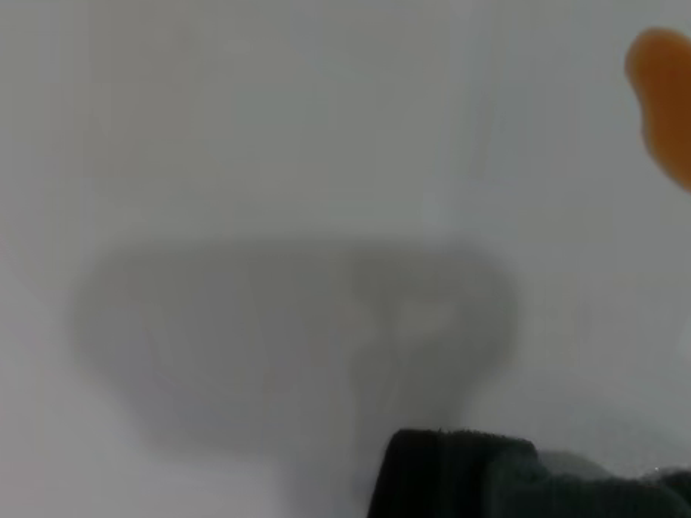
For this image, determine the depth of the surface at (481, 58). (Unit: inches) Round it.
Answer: 9 inches
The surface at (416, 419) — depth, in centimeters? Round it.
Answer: 21 centimeters
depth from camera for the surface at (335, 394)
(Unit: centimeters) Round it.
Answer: 21 centimeters
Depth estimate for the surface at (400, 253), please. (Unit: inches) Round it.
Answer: 9 inches
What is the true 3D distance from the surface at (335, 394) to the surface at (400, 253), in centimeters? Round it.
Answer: 4 centimeters
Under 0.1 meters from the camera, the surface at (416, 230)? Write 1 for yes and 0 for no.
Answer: 0
